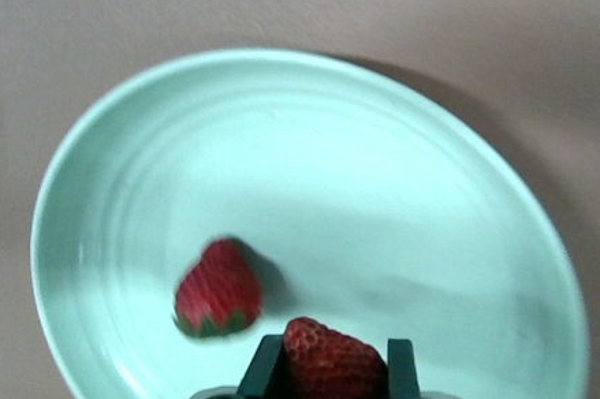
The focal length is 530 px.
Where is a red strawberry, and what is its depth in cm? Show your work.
Position in the image: (217, 304)
Edges: (217, 241), (217, 335)
Size in the image = 335 − 241 = 94 px
Actual size ≈ 3.3 cm
Depth = focal length × actual size / size in the image = 530 × 3.3 / 94 = 18.6 cm
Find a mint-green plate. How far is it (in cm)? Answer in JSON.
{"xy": [394, 226], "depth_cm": 18.3}
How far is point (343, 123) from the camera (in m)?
0.17
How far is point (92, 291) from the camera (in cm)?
20.6
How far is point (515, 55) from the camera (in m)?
0.16
